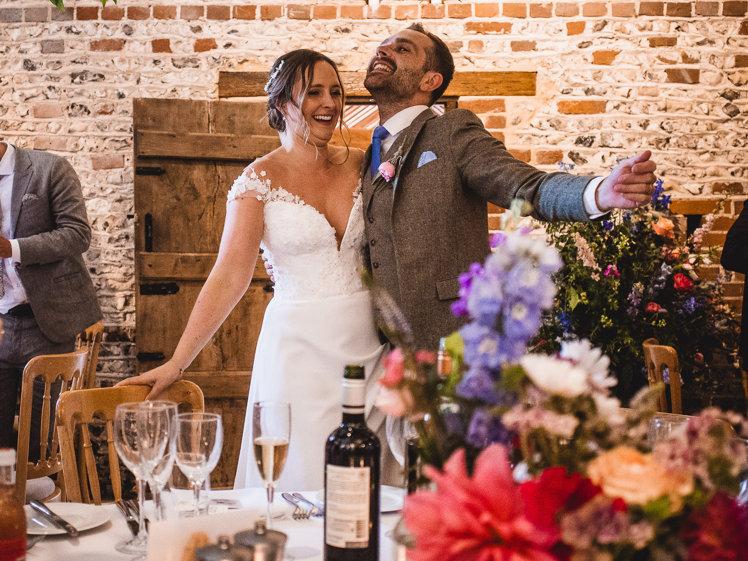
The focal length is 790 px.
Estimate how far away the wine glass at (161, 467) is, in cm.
120.9
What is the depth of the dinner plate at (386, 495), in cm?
152.0
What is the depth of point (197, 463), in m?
1.227
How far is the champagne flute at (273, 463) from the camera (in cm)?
123.9
